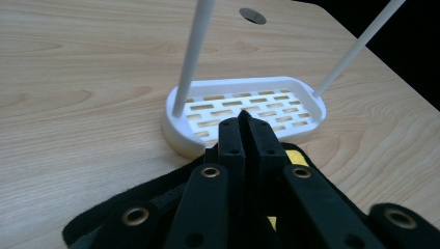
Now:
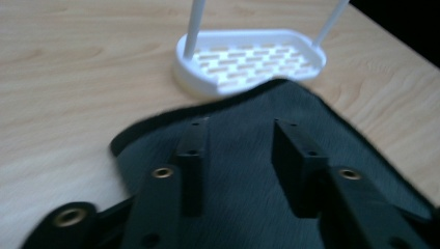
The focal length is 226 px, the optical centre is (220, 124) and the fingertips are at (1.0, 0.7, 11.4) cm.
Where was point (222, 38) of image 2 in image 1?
[217, 87]
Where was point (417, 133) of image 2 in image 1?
[418, 196]
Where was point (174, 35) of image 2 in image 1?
[170, 77]
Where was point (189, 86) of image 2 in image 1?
[175, 144]
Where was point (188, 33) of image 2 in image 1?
[179, 86]
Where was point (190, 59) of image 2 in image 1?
[179, 117]
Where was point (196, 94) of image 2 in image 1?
[182, 152]
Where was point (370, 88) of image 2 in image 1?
[372, 140]
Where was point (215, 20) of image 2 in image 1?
[215, 57]
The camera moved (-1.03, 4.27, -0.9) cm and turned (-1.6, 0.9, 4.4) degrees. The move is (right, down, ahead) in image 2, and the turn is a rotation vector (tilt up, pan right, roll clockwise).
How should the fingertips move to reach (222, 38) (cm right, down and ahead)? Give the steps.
Same point in image 1: (217, 87)
Lens distortion: small
Corrected for the turn = (217, 87) rotated by (1.6, -0.9, -4.4) degrees = (210, 81)
Disparity in y = 81 - 38 = 43 px
Pixels from centre = 81 - 124 = -43 px
Depth = (focal length * move down - pixels from centre * move ahead) / disparity = (226 * 4.27 - (-43) * (-0.9)) / 43 = (965.02 - 38.7) / 43 = 926.32 / 43 = 21.5 cm
Right of the camera = (x - centre x) * depth / focal length = (222 - 220) * 21.5 / 226 = 0.2 cm
Down from the camera = (y - centre y) * depth / focal length = (38 - 124) * 21.5 / 226 = -8.2 cm
Offset = (right, down, depth) - fingertips = (0.2, -8.2, 21.5) - (1.0, 0.7, 11.4) = (-0.8, -8.9, 10.1) cm
Between the fingers? no
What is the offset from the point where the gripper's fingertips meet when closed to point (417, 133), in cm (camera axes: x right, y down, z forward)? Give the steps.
Same point in image 1: (418, 196)
Lens distortion: small
Corrected for the turn = (418, 196) rotated by (1.6, -0.9, -4.4) degrees = (415, 173)
Disparity in y = 173 - 133 = 40 px
Pixels from centre = 173 - 124 = 49 px
Depth = (focal length * move down - pixels from centre * move ahead) / disparity = (226 * 4.27 - 49 * (-0.9)) / 40 = (965.02 - (-44.1)) / 40 = 1009.12 / 40 = 25.2 cm
Right of the camera ≈ 22.3 cm
Down from the camera ≈ 1.0 cm
Offset = (right, down, depth) - fingertips = (22.3, 1.0, 25.2) - (1.0, 0.7, 11.4) = (21.3, 0.3, 13.8) cm
Between the fingers? no
